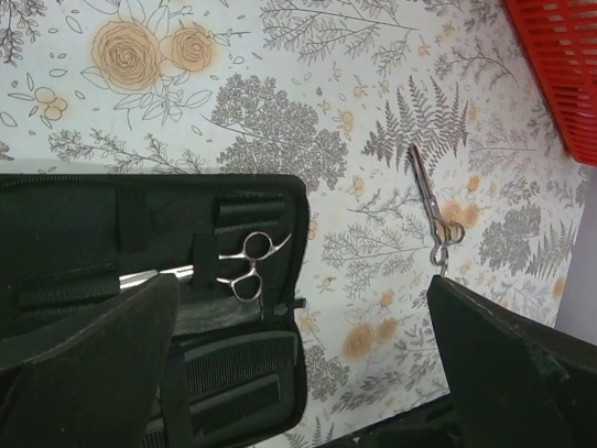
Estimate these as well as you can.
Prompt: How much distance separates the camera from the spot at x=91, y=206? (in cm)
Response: 25.6 centimetres.

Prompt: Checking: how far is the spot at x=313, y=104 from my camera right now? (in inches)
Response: 13.5 inches.

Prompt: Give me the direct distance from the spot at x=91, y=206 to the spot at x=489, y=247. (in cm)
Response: 47.2 centimetres.

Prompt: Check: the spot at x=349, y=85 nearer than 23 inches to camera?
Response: Yes.

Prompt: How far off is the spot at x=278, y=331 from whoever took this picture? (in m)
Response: 0.350 metres.

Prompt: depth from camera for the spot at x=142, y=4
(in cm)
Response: 25.7 centimetres.

